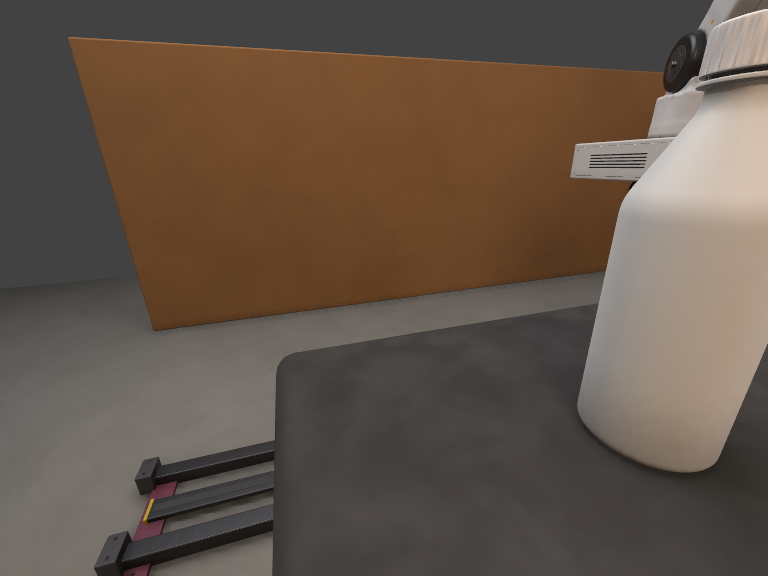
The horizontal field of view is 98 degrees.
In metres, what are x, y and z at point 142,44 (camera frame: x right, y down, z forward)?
(-1.034, -1.043, 1.437)

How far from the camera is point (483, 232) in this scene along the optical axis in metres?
2.209

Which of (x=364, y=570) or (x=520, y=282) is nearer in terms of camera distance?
(x=364, y=570)

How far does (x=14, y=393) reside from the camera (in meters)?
1.353

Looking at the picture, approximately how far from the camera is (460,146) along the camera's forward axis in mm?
1974

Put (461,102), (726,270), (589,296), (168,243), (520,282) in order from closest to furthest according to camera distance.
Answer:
(726,270) < (168,243) < (461,102) < (589,296) < (520,282)

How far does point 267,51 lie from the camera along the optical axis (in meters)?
1.567

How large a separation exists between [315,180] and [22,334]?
1.819 m

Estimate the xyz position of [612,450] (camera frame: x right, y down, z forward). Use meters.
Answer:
(0.113, 0.081, 0.167)

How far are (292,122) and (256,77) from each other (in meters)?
0.239

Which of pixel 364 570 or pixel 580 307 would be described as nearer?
pixel 364 570

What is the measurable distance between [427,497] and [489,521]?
2.6 centimetres

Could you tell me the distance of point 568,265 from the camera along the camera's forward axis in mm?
2505

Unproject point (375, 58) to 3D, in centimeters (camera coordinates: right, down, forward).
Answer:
(-4.3, -116.3, 170.1)

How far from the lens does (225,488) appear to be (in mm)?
900

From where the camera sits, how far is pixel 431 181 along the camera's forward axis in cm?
199.5

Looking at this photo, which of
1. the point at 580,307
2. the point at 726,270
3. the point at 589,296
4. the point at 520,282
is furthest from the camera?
the point at 520,282

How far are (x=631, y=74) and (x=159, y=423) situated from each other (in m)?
3.136

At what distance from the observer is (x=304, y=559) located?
124 mm

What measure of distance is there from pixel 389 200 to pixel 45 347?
194.6 cm

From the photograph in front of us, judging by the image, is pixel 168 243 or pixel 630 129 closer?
pixel 168 243

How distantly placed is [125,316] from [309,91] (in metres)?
1.701

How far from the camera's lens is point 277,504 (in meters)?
0.151
